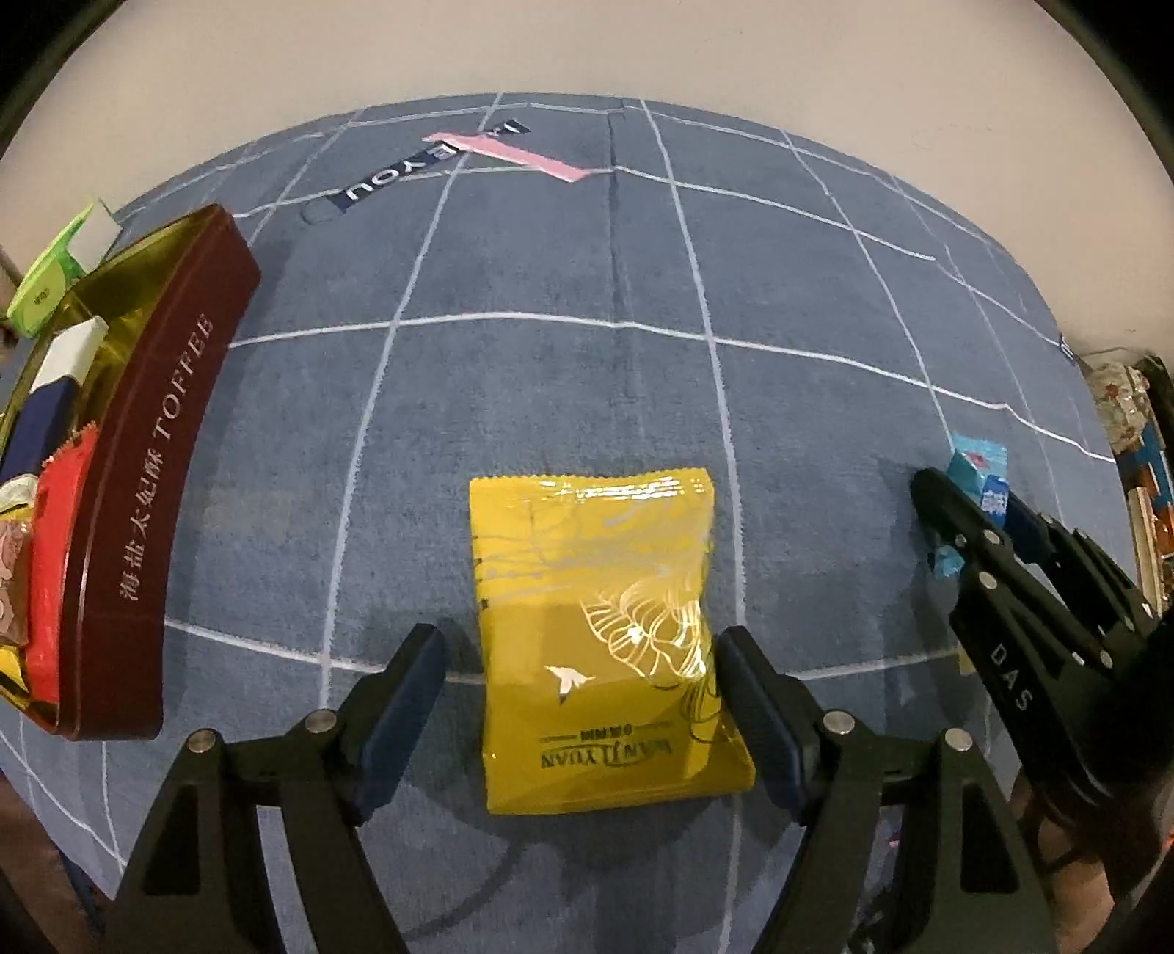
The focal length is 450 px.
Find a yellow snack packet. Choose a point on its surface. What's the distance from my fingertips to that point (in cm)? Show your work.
Where the fingertips would meet: at (578, 624), depth ≈ 13.1 cm
Yellow snack packet: at (605, 710), depth ≈ 10.0 cm
Ahead = object depth - fingertip depth = 10.0 - 13.1 = -3.1 cm
Right of the fingertips ≈ 0.7 cm
Down from the fingertips ≈ 1.4 cm
Total distance = √(ahead² + right² + down²) = √((-3.1)² + 0.7² + 1.4²) = 3.5 cm
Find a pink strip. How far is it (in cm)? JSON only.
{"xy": [491, 147], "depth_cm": 21.4}
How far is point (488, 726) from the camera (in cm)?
9.9
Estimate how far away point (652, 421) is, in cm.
15.0
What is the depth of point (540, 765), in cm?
9.8
